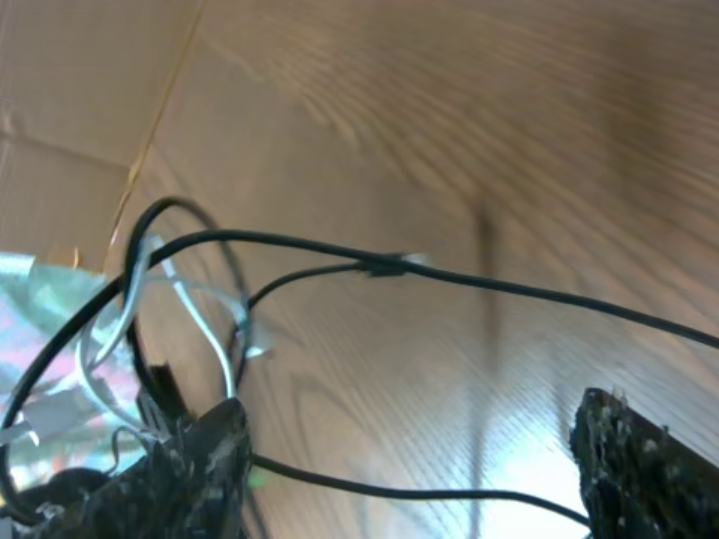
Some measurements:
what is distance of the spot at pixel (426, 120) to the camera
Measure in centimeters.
39.3

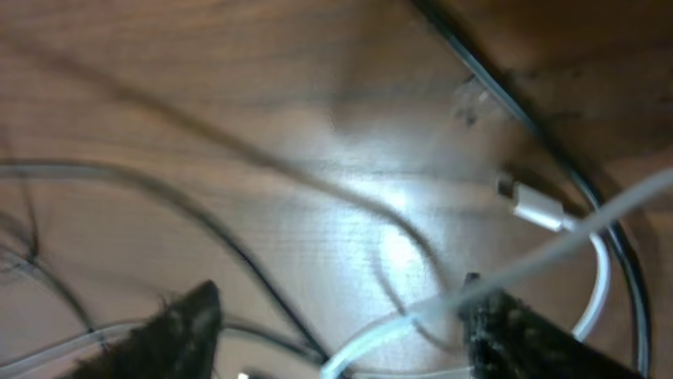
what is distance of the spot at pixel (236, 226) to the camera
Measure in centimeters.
16.9

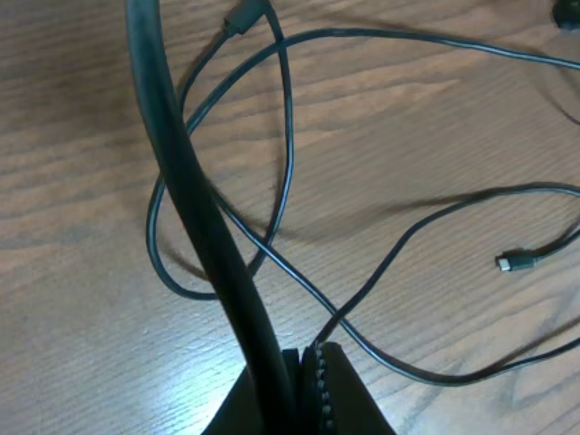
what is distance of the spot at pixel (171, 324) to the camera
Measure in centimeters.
26.7

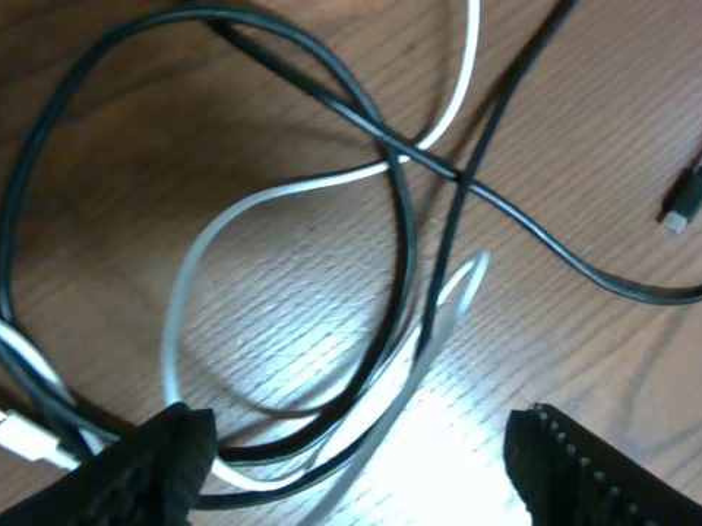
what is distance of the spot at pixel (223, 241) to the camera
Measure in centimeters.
15.5

